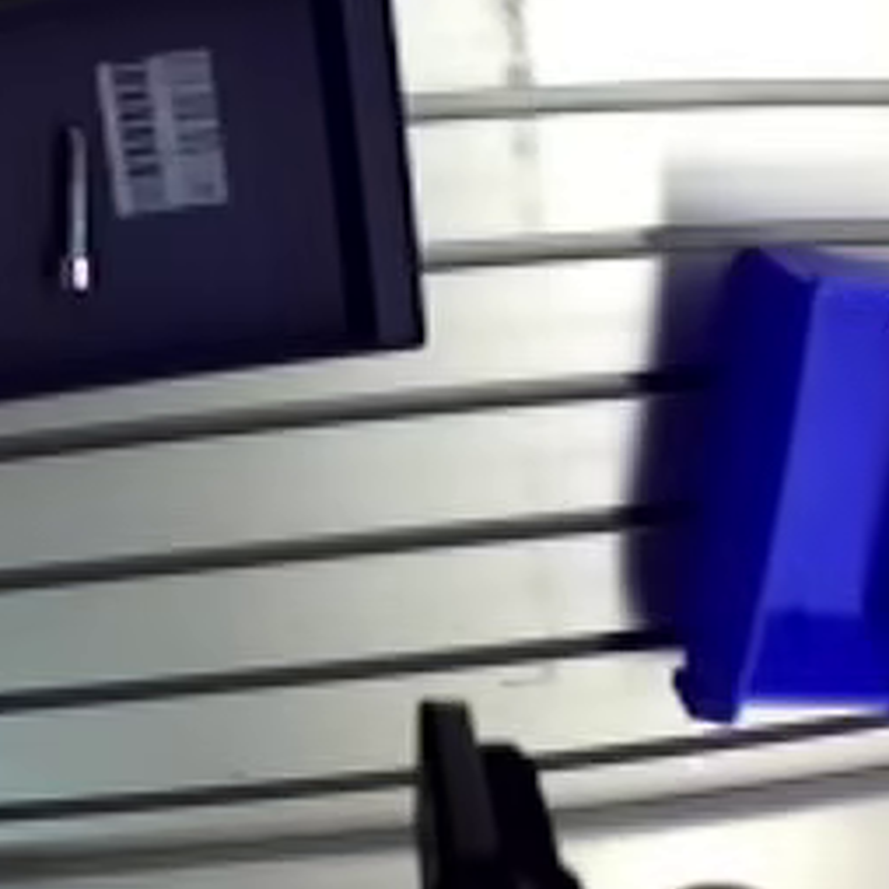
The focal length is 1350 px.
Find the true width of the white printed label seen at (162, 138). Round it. ~4 cm
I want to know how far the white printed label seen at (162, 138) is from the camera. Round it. ~41 cm
